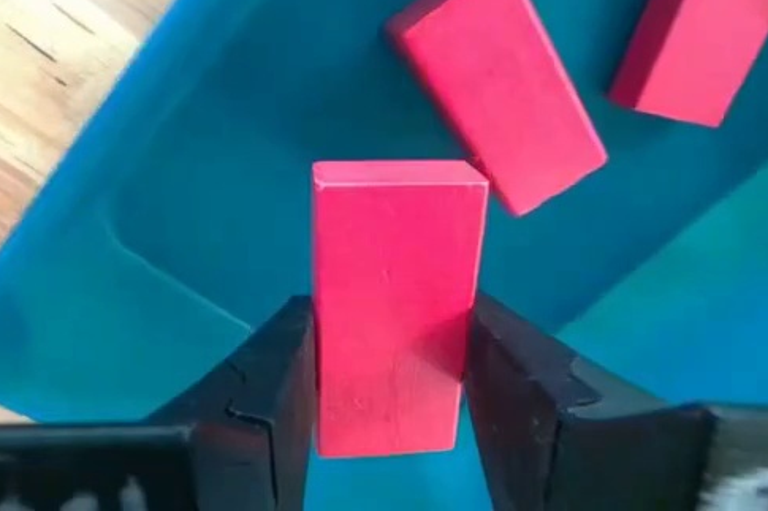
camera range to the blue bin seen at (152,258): 6.9 inches.
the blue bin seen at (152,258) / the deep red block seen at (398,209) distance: 4.7 inches.
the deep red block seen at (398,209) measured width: 1.1 inches.
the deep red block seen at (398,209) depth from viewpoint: 3.3 inches.
